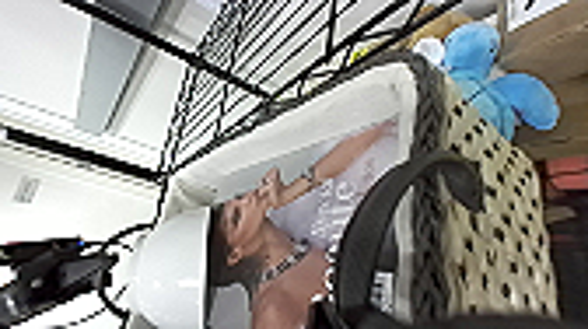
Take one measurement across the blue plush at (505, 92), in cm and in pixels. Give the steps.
True size ≈ 16.8 cm
Edges: (452, 33), (536, 127)
Size in the image = √((536 - 452)² + (127 - 33)²) = 126 px
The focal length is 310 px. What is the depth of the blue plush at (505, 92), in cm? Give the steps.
Depth = focal length × true size / size in the image = 310 × 16.8 / 126 = 41.3 cm
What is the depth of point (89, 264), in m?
0.378
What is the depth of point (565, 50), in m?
0.374
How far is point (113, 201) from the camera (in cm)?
244.3
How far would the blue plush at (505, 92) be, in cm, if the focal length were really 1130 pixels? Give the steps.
Depth = focal length × true size / size in the image = 1130 × 16.8 / 126 = 150.7 cm
